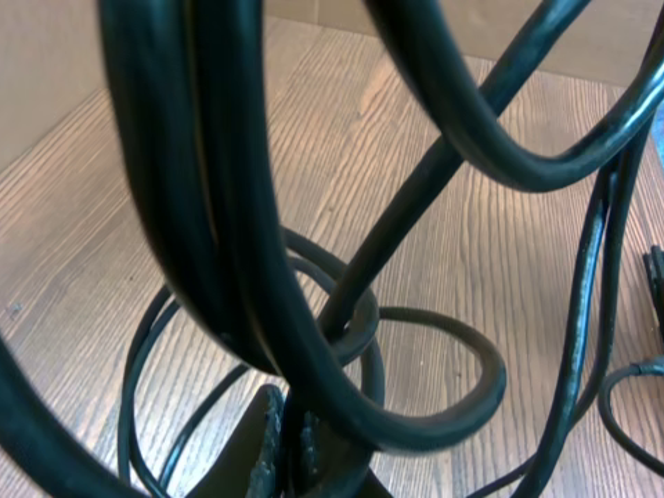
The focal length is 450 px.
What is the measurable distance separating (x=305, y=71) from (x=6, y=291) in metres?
0.528

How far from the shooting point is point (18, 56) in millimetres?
491

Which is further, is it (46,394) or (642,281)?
(642,281)

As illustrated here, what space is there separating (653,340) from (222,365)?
0.416 meters

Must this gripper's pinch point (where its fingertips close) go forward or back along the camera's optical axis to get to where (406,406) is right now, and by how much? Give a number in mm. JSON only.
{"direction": "forward", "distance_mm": 291}

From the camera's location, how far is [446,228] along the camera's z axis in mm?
526

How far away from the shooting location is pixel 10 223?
0.460 m

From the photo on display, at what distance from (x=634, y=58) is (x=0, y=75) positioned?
90.7 centimetres

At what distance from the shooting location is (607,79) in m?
0.784

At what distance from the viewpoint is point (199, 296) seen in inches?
2.52

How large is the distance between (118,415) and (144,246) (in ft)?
0.585

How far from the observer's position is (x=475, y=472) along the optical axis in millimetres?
358

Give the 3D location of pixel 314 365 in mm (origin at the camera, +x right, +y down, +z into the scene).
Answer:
(-3, 18, 68)

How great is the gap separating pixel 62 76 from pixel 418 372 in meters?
0.569

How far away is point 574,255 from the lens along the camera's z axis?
523mm

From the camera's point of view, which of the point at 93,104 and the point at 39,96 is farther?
the point at 93,104

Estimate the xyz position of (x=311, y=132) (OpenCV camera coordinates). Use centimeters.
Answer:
(-2.9, -16.1, 62.1)

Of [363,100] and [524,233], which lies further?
[363,100]

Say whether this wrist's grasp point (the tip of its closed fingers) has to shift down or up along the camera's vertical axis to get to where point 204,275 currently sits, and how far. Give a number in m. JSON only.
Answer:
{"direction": "up", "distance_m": 0.030}

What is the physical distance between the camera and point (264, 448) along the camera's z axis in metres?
0.065

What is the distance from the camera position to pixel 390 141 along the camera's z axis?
2.049 ft

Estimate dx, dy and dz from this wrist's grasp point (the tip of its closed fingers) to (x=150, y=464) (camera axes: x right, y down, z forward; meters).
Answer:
(-0.130, 0.130, 0.235)

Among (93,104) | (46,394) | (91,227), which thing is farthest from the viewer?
(93,104)

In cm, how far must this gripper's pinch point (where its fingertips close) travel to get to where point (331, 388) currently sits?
2.9

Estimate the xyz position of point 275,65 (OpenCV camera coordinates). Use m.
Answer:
(-0.092, -0.297, 0.724)

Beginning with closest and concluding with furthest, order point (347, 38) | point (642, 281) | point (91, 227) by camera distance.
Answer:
point (91, 227), point (642, 281), point (347, 38)

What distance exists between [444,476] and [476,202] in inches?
12.80
